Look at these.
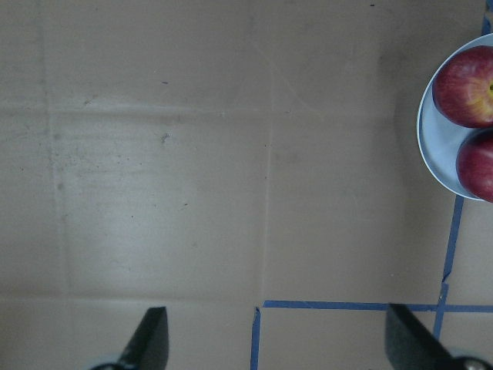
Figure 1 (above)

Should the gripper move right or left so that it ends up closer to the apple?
right

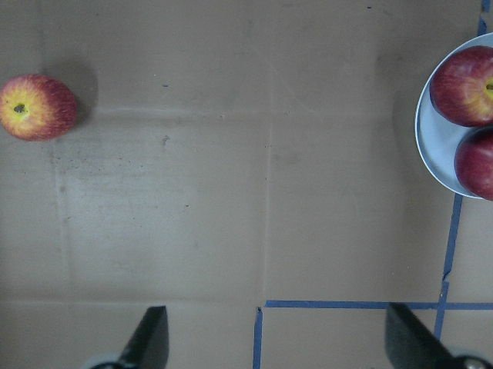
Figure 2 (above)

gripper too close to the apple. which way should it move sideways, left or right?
right

